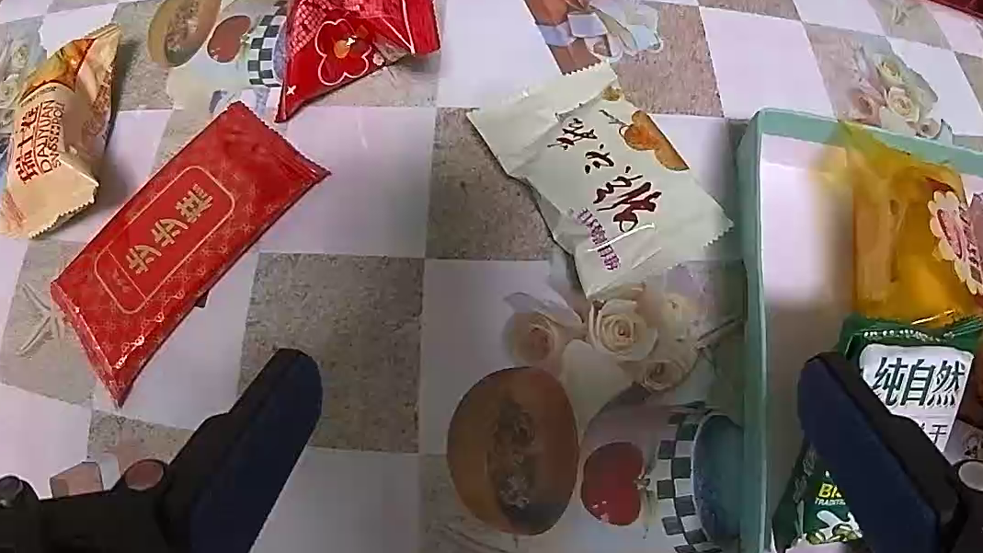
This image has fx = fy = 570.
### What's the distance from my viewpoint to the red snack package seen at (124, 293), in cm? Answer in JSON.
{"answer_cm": 15.5}

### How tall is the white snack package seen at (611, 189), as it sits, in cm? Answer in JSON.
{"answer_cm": 1.9}

